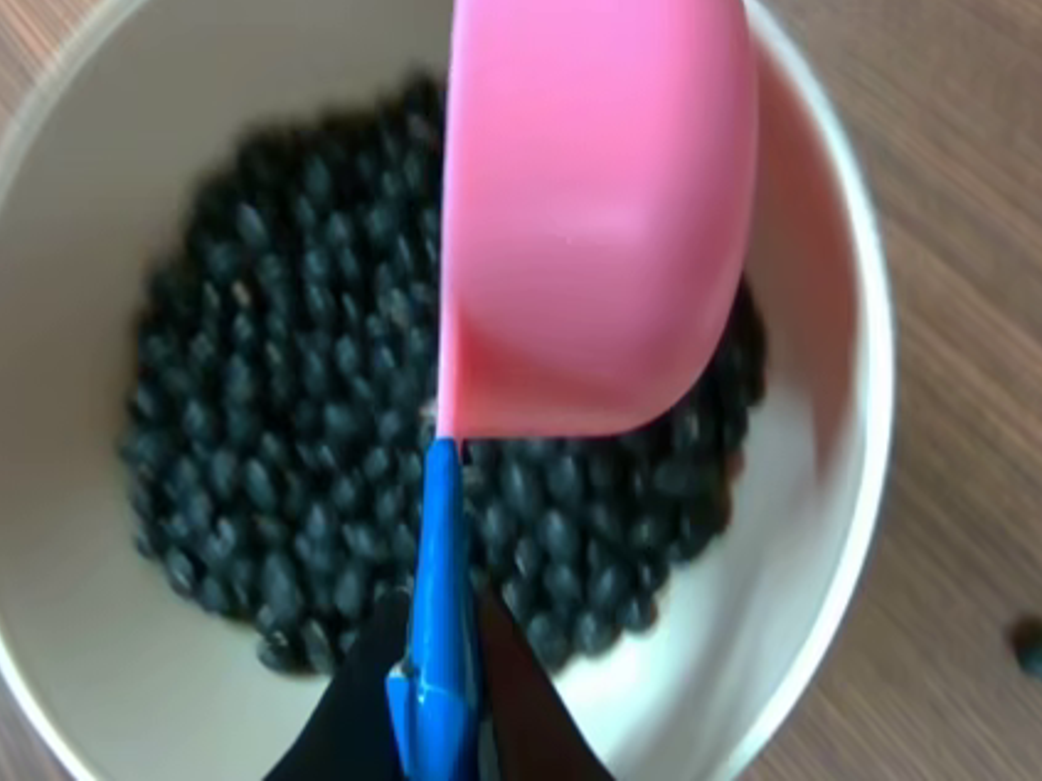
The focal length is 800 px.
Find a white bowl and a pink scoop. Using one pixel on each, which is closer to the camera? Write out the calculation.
White bowl: pixel (274, 18), depth: about 17.4 cm
Pink scoop: pixel (597, 178), depth: about 9.2 cm
Comparison: 9.2 < 17.4
Answer: pink scoop
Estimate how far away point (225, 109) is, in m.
0.187
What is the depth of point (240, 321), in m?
0.186
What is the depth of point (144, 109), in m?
0.180
